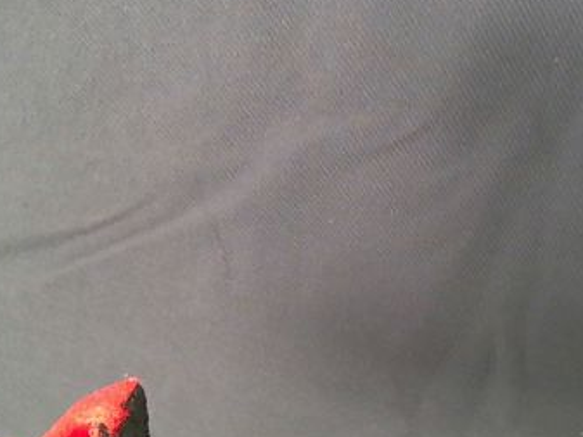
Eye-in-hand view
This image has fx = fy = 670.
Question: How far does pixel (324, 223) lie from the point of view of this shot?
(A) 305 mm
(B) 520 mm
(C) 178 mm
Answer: C

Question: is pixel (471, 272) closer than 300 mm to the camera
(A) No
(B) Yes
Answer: B

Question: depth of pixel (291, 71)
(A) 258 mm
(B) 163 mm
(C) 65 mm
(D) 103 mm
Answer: B

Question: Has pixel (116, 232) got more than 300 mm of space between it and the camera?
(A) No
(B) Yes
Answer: A

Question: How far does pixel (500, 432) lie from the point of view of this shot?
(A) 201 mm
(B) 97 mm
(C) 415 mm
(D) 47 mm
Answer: A

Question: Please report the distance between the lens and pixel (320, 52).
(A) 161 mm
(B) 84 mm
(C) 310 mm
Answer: A

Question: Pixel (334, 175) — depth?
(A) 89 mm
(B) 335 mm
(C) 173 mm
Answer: C

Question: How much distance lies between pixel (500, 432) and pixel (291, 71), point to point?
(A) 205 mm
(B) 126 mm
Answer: B

